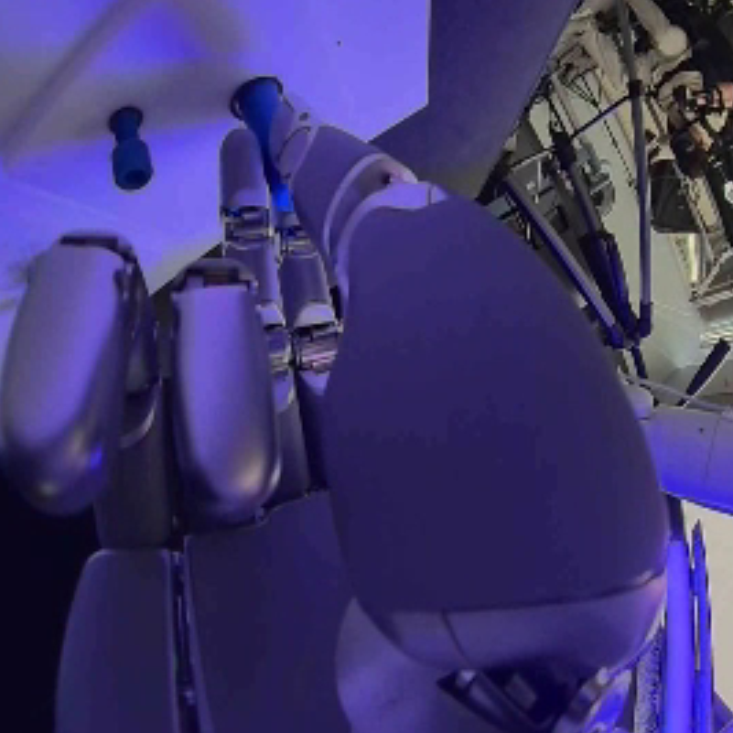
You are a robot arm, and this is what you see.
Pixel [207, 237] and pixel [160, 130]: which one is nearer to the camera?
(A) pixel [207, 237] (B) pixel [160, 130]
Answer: B
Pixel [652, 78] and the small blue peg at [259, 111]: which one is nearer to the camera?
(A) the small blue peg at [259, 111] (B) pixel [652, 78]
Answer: A
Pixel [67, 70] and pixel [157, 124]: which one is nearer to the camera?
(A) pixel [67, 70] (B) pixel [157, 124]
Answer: A
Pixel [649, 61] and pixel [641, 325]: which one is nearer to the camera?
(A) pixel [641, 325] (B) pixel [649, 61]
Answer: A
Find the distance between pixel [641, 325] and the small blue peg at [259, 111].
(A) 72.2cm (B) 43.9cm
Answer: A
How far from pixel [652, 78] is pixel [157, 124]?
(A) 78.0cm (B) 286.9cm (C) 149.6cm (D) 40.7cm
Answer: B
